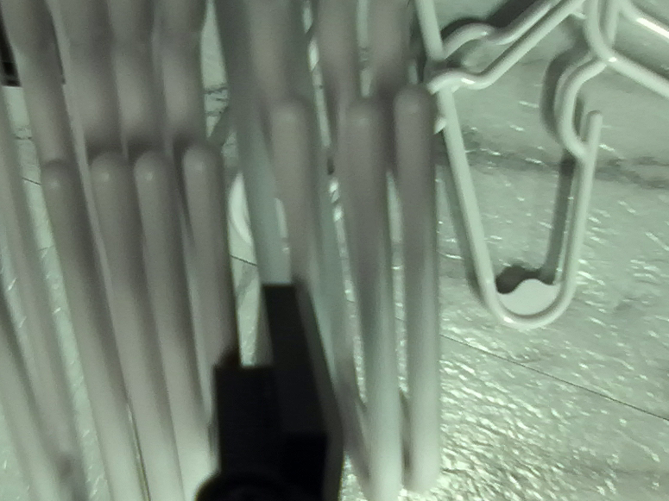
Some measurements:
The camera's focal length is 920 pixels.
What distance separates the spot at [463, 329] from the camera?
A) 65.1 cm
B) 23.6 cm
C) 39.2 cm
C
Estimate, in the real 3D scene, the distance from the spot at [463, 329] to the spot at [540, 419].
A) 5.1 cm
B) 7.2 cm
A
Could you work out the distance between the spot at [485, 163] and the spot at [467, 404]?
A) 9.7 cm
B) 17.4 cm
A
